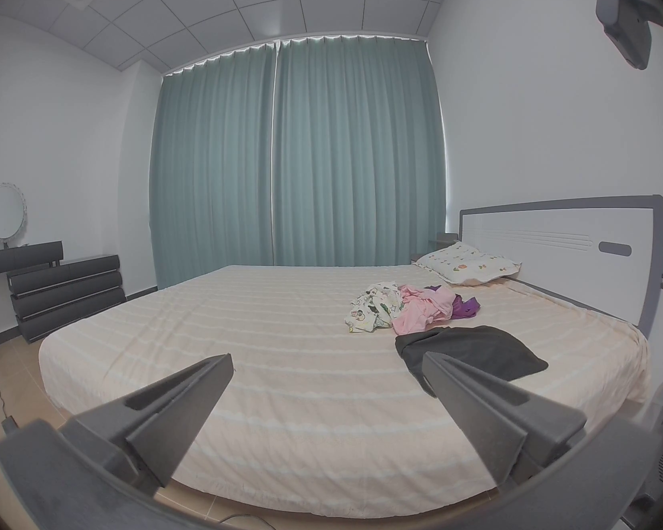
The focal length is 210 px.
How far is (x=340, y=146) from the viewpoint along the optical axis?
1.791m

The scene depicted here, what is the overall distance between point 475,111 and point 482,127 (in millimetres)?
174

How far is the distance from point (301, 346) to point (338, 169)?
5.657 ft

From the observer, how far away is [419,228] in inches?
76.36

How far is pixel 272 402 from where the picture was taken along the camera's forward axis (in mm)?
329

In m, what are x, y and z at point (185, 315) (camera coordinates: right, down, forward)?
(-0.534, 0.191, 0.654)

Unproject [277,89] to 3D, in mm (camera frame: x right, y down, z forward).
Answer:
(-551, -1806, 1677)

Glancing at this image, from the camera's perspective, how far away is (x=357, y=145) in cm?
178.6

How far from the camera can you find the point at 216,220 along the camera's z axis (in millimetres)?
1955

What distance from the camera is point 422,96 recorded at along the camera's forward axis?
163.9 cm

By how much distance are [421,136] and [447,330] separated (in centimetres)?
200.0

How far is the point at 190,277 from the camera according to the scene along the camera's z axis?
2078 millimetres

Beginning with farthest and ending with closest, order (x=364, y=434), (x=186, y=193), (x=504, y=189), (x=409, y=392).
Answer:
1. (x=186, y=193)
2. (x=504, y=189)
3. (x=409, y=392)
4. (x=364, y=434)

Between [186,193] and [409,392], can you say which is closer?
[409,392]

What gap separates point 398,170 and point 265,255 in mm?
1543

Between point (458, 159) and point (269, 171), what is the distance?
5.751 ft

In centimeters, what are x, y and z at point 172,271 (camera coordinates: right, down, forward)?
(-187.8, 9.5, 207.4)

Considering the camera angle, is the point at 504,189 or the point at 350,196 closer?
the point at 504,189

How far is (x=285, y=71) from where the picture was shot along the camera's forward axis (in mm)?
1636

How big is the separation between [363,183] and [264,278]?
4.150ft

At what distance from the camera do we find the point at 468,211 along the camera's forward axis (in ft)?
4.702

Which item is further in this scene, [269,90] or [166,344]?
[269,90]

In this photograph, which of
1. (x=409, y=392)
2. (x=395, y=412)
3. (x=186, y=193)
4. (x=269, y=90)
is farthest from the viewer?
(x=186, y=193)
